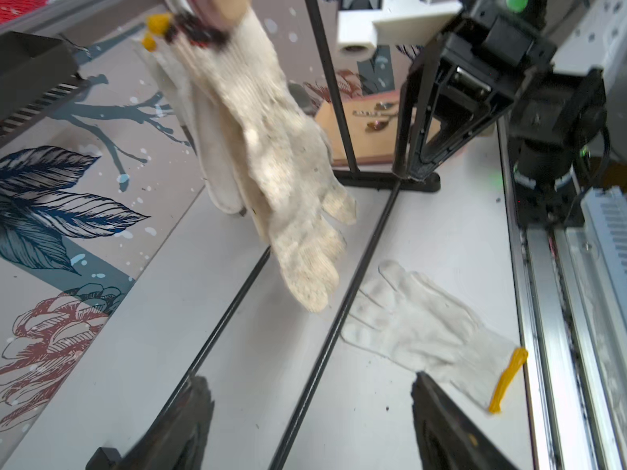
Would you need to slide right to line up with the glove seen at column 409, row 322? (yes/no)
Yes.
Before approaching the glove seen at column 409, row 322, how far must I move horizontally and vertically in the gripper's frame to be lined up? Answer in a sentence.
The alignment correction needed for the glove seen at column 409, row 322 in the gripper's own frame is 13.3 cm right and 16.9 cm down.
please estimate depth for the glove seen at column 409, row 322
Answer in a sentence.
The distance from the camera to the glove seen at column 409, row 322 is 35.3 cm.
